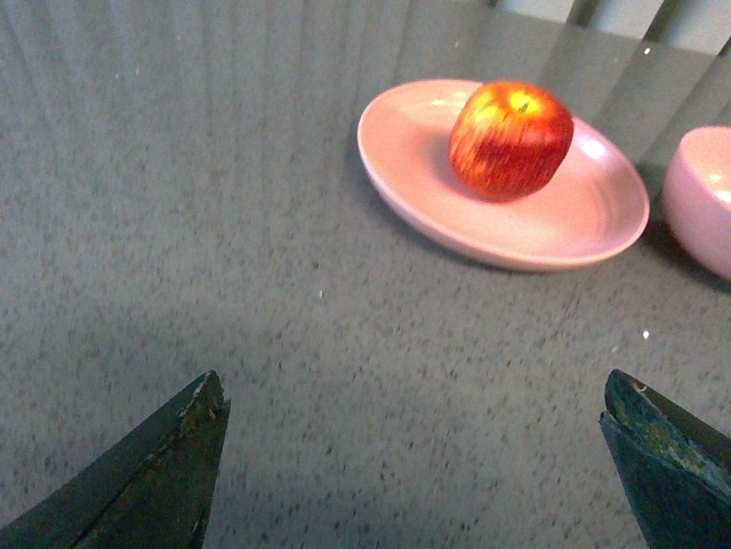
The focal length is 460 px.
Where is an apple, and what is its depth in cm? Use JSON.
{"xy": [511, 136], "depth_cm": 25.6}
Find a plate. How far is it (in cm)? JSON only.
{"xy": [587, 216], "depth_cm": 30.6}
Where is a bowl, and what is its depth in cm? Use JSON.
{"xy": [697, 191], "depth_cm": 26.3}
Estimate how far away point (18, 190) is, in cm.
25.4
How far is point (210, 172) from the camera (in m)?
0.29
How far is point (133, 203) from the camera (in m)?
0.26
